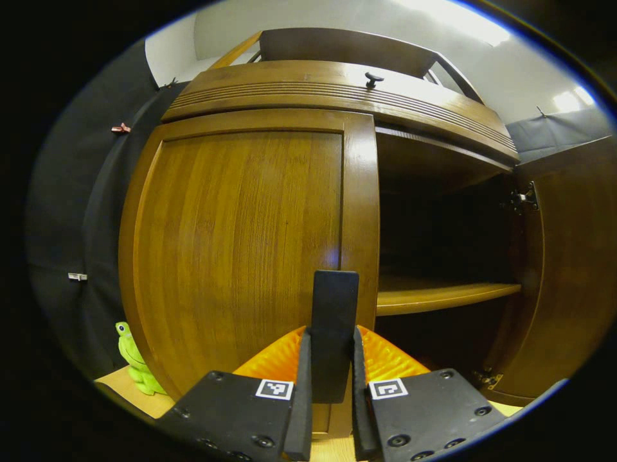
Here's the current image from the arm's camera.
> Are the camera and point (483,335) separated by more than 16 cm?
yes
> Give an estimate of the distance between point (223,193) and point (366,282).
around 15.3 cm
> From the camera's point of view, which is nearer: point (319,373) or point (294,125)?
point (319,373)
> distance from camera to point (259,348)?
around 15.7 cm
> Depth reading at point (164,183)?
around 17.4 cm
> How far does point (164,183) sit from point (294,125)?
around 15.0 cm
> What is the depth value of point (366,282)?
around 16.2 cm
